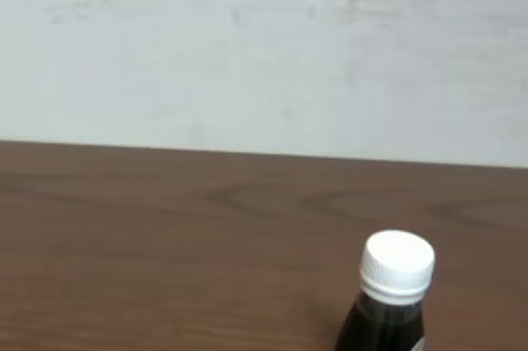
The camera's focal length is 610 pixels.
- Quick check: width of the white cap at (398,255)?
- 1.1 inches, roughly.
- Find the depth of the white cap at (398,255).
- I'd estimate 10.1 inches.
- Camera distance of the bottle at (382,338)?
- Around 10.5 inches.
